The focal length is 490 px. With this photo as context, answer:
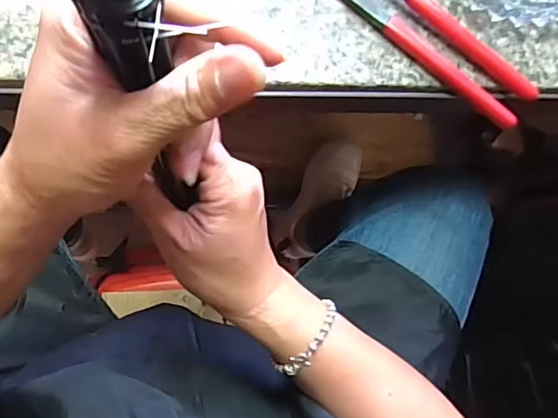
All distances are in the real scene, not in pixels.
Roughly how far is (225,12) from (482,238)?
0.332 m

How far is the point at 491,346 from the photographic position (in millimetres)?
1080

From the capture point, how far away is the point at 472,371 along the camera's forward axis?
1.084 m

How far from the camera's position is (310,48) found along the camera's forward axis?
337 mm

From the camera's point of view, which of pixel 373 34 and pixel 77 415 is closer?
pixel 77 415

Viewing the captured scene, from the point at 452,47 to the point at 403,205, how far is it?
0.602ft

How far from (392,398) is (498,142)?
87.1 cm

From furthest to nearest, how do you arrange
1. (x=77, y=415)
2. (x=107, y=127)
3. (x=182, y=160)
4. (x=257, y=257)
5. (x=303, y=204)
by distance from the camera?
1. (x=303, y=204)
2. (x=257, y=257)
3. (x=77, y=415)
4. (x=182, y=160)
5. (x=107, y=127)

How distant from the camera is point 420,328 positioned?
0.471 meters

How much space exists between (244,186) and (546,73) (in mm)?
246

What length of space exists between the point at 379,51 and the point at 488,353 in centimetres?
90.7

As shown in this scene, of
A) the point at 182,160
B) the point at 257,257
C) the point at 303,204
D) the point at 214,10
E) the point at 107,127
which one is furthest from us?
the point at 303,204

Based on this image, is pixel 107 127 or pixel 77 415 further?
pixel 77 415

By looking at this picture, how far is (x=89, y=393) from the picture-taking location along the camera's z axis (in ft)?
0.805

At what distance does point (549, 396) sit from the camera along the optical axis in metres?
1.023

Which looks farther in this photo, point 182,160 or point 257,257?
point 257,257

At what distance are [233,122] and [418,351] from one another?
0.673m

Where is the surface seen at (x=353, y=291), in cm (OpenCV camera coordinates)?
(6.8, 7.8, 48.6)

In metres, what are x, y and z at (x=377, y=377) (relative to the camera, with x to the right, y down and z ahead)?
(0.057, 0.100, 0.309)

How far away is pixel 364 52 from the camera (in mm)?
344

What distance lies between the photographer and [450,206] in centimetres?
49.7

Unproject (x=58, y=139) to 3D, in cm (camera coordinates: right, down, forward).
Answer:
(-7.4, -2.4, 15.6)

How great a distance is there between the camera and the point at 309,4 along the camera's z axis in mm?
341
